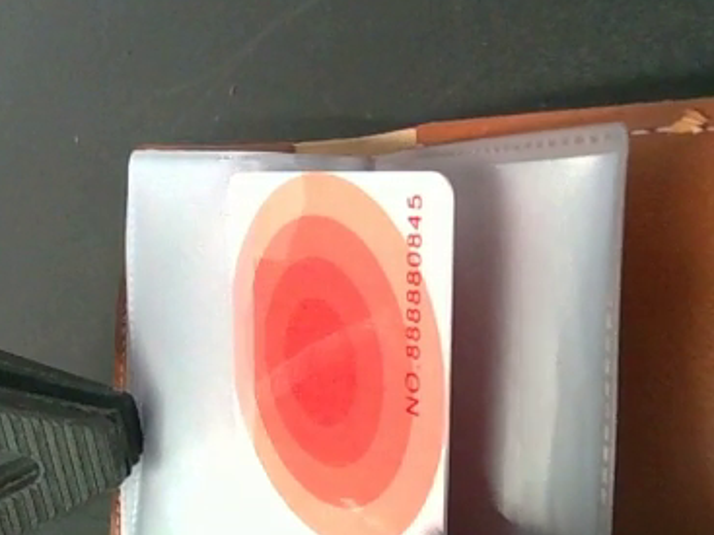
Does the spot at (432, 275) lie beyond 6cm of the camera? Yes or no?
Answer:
yes
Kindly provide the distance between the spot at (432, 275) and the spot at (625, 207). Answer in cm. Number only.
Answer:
2.4
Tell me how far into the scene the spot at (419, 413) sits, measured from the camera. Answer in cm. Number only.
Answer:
9.3
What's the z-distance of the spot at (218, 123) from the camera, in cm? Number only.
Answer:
17.7
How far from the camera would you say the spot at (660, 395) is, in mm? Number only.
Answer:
81
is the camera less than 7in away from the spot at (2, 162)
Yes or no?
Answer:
no
